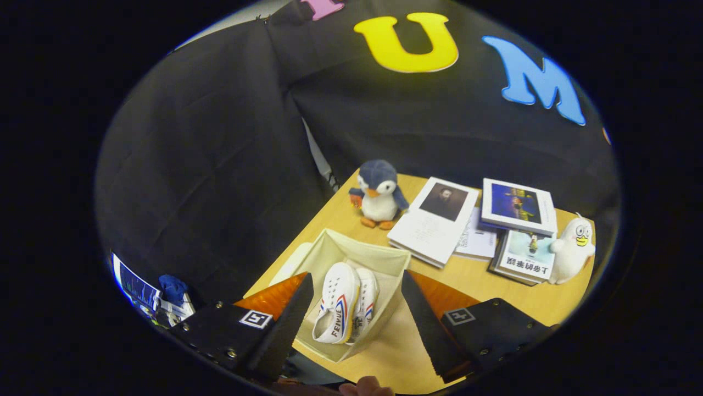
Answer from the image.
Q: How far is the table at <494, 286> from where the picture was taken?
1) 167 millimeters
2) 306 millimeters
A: 2
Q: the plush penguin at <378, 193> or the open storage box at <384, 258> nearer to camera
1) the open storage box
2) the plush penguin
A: 1
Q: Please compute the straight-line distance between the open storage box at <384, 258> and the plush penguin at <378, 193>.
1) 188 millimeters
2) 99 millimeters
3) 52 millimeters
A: 1
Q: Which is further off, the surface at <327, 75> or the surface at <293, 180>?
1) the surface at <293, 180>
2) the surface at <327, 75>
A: 1
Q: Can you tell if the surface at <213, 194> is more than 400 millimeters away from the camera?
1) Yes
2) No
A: 1
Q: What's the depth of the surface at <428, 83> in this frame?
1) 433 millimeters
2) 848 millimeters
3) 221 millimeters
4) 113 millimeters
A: 1
